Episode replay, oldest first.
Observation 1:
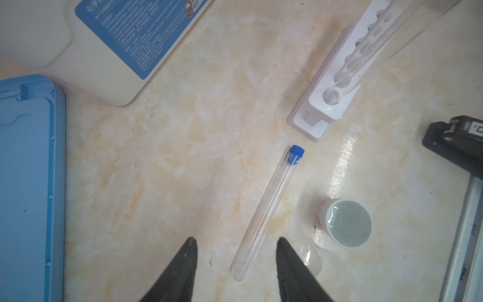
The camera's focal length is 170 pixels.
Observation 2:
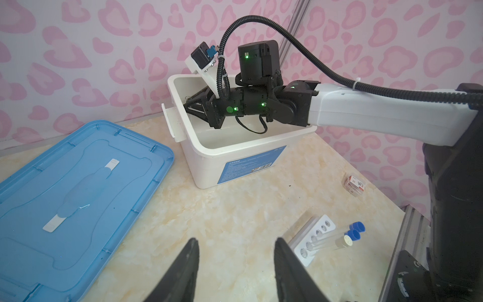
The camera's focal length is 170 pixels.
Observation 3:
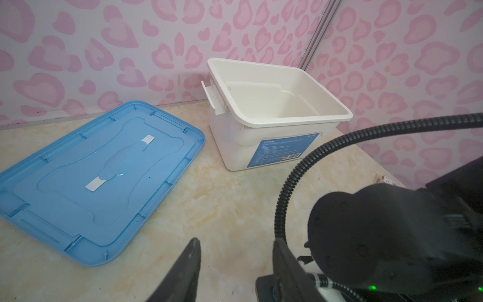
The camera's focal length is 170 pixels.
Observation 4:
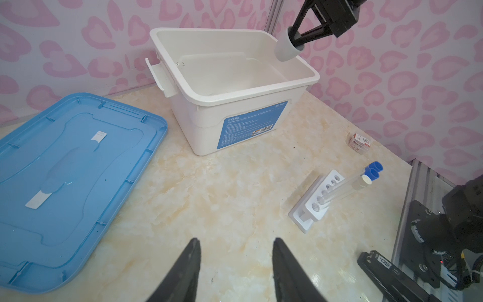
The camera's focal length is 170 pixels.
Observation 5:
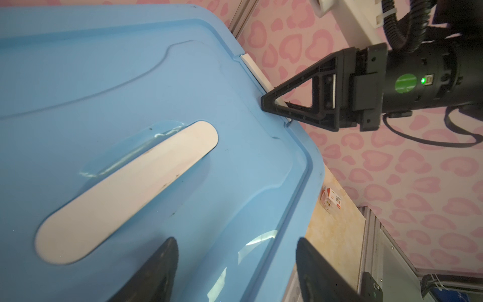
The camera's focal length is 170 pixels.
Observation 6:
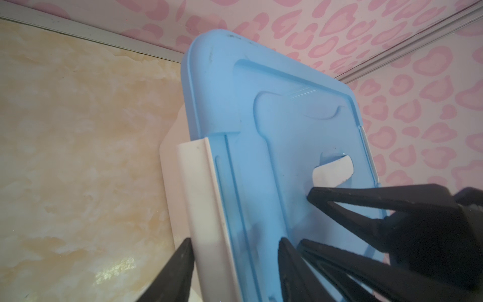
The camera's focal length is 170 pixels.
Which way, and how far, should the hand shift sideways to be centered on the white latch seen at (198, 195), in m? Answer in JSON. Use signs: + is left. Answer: {"left_m": 0.018}
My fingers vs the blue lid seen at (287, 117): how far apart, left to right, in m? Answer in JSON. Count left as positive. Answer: {"left_m": -0.048}
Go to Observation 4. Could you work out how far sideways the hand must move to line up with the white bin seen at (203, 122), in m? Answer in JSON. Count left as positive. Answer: {"left_m": 0.051}
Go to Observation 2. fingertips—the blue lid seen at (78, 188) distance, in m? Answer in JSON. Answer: {"estimate_m": 0.417}
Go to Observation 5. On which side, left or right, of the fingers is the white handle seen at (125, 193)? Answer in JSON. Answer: {"estimate": "left"}
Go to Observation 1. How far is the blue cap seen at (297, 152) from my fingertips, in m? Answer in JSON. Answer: {"estimate_m": 0.140}
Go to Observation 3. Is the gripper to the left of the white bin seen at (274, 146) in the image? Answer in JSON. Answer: {"estimate": true}
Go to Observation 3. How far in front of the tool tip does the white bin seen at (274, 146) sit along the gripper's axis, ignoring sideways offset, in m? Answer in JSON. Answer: {"estimate_m": 0.291}
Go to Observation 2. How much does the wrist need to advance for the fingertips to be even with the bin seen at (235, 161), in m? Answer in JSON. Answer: {"estimate_m": 0.260}
